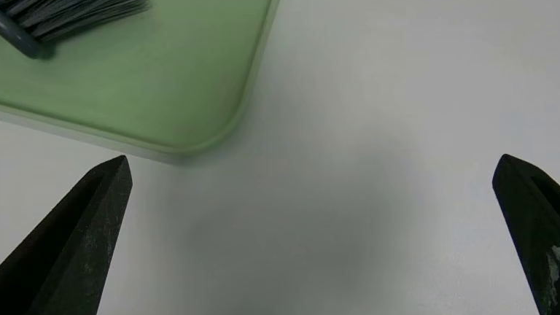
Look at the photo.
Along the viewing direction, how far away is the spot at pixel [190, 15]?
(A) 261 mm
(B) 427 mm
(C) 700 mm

(A) 261 mm

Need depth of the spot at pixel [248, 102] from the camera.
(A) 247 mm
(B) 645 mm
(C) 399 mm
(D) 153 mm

(A) 247 mm

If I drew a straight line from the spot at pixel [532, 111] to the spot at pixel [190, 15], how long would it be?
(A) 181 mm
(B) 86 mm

(A) 181 mm

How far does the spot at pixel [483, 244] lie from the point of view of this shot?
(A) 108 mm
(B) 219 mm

(B) 219 mm

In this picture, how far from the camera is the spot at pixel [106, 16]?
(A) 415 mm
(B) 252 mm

(B) 252 mm

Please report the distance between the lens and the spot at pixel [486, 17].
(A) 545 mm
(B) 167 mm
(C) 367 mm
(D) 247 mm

(D) 247 mm

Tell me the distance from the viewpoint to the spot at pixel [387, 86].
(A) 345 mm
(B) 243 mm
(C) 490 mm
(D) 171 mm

(B) 243 mm

